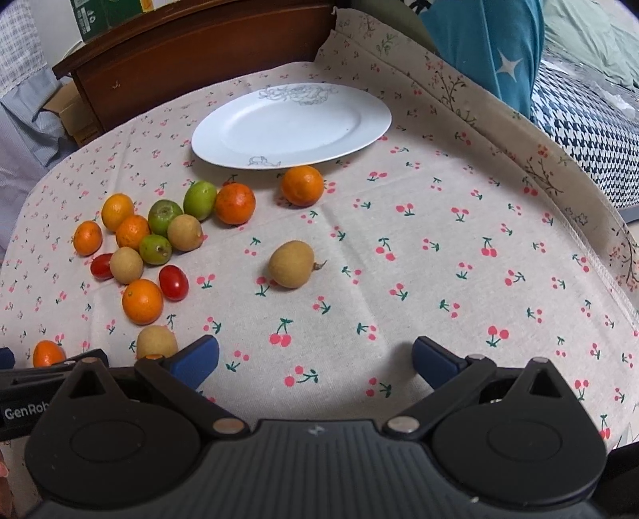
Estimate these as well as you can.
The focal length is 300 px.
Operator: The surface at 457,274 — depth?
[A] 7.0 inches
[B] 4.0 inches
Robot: [A]
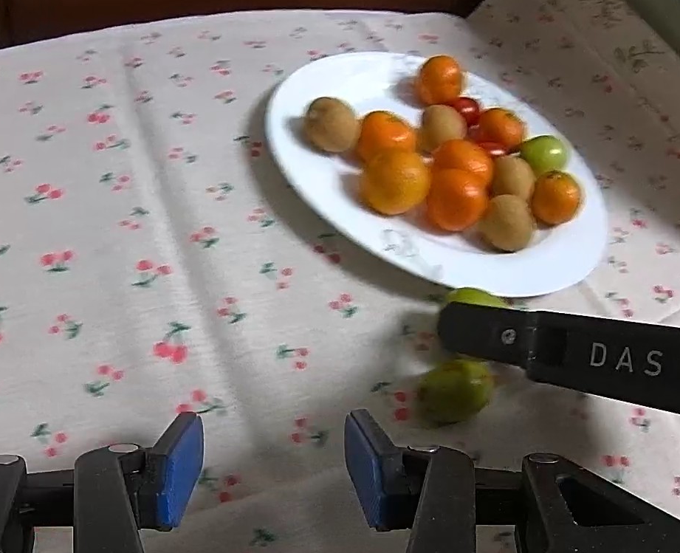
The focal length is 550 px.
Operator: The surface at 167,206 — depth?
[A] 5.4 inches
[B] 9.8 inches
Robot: [B]
